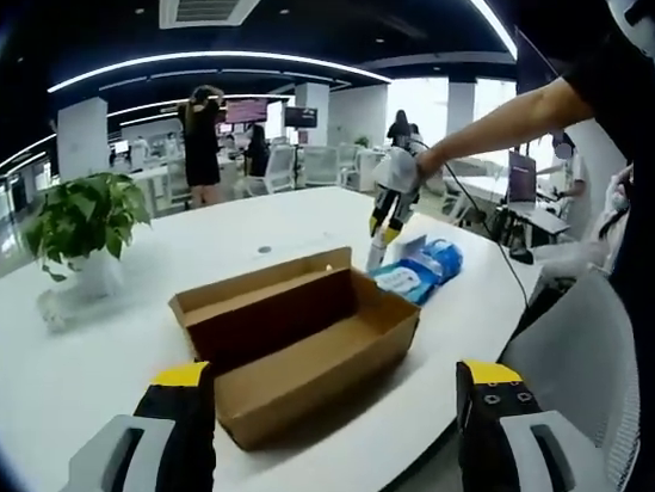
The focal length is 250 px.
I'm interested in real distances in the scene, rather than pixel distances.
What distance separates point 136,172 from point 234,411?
18.276 feet

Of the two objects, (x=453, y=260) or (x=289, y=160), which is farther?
(x=289, y=160)

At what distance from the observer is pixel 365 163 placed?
424.0 centimetres

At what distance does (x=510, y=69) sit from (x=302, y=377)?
564.5 centimetres

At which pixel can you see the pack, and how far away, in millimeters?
[419,265], 555 millimeters

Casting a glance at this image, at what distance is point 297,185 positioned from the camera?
10.849 ft

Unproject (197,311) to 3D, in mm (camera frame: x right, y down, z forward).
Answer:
(-243, 118, 414)

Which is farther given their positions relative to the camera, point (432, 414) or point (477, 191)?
point (477, 191)

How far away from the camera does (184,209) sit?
2.86 meters

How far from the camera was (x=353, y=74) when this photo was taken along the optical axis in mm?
5382

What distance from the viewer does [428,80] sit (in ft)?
14.83

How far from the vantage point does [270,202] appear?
1.13 m

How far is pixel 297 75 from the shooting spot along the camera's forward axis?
17.477 feet

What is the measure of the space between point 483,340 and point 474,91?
5.57 m

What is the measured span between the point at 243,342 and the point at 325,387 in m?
0.15

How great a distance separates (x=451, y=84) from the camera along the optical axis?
4163mm

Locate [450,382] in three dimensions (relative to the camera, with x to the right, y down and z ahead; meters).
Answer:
(0.182, 0.203, 0.304)

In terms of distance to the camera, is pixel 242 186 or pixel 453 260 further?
pixel 242 186
